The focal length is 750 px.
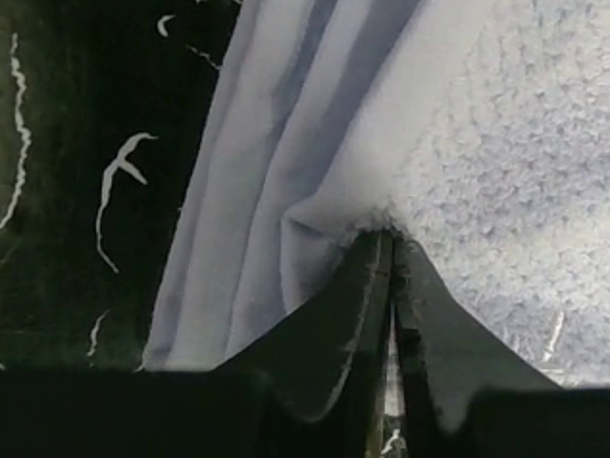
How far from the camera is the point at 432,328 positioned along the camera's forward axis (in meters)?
0.096

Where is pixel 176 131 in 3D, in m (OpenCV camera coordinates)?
(-0.022, -0.017, 0.135)

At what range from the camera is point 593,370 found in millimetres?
169

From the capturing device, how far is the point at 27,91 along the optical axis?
0.126 meters

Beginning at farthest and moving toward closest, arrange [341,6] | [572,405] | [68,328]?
1. [68,328]
2. [341,6]
3. [572,405]

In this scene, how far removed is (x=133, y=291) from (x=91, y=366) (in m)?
0.018

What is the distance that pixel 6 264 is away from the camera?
139mm

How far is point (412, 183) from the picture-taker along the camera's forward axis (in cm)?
13.9

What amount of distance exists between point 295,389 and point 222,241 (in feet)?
0.213

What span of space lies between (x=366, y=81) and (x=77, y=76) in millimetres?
47

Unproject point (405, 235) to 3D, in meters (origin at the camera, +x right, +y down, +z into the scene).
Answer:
(0.019, 0.001, 0.142)

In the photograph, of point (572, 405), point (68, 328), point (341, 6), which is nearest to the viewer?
point (572, 405)

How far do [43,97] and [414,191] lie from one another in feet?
0.217

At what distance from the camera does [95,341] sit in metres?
0.150

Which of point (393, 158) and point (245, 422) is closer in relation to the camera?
point (245, 422)

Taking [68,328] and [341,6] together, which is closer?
[341,6]

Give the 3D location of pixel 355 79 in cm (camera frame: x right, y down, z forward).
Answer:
(0.9, -2.5, 12.5)

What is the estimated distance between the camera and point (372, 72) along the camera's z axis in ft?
0.407

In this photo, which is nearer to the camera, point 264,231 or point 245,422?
point 245,422

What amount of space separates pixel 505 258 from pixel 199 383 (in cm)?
12.3

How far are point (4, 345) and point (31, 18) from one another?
6.1cm

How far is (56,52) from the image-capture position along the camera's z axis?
124 mm

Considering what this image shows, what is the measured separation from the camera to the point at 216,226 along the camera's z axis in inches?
5.42
